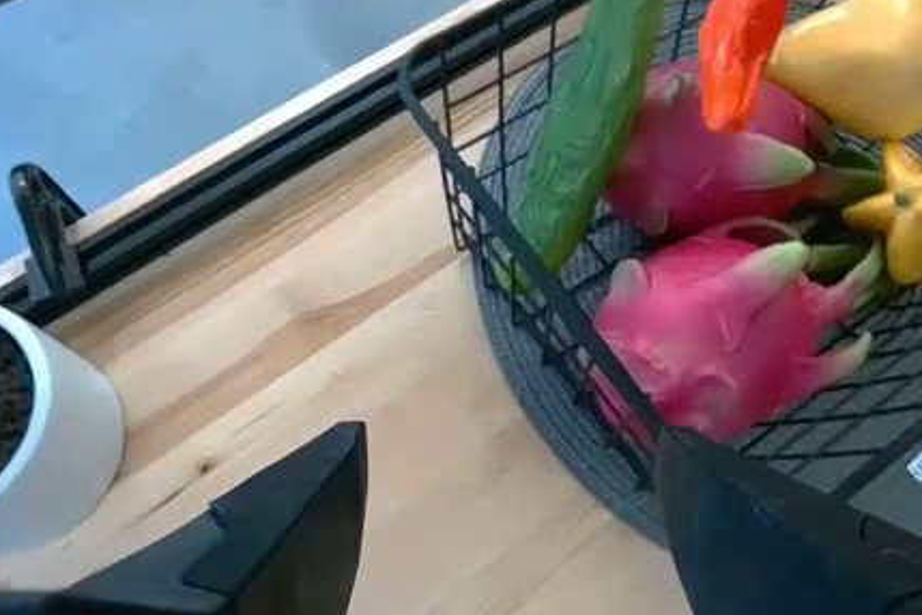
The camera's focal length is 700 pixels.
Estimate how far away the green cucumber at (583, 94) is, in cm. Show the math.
Physical span ≈ 3.7 cm
Opposite edges: (556, 83), (635, 115)
Span in the image = sqrt((635 - 556)^2 + (115 - 83)^2) = 85 px
Depth = focal length * physical span / span in the image = 700 * 3.7 / 85 = 30.5 cm
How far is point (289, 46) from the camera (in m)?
1.603
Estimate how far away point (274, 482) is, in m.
0.081
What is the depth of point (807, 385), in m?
0.293
